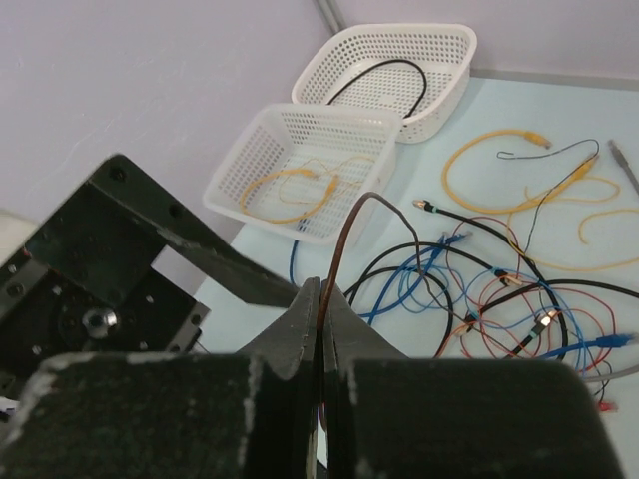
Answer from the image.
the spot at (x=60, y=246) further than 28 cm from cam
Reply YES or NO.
NO

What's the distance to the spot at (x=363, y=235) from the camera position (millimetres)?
681

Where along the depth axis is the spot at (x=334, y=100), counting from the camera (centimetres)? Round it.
88

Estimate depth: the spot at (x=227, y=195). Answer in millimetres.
796

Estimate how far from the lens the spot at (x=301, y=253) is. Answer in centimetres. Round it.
73

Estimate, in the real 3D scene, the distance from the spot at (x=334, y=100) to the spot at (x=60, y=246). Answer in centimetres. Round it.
79

